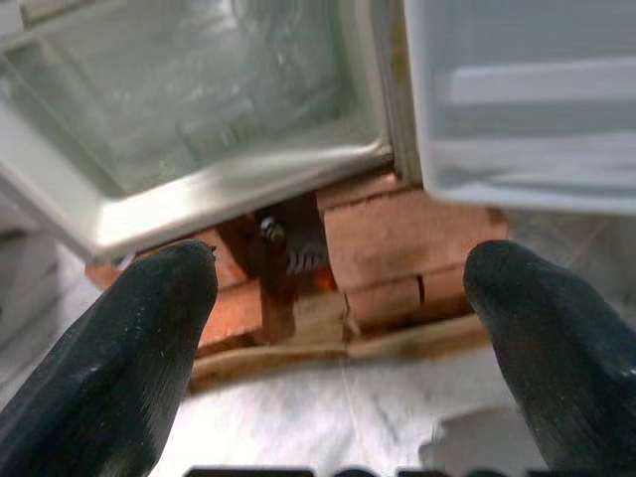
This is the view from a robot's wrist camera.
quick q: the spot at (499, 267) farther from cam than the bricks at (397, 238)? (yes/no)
no
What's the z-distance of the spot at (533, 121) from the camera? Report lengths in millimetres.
292
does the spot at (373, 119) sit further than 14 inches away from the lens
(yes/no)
yes
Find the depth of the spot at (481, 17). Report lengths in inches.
10.4
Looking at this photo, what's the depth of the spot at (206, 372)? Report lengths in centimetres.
62.7
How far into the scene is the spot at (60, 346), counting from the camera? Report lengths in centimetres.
6.2
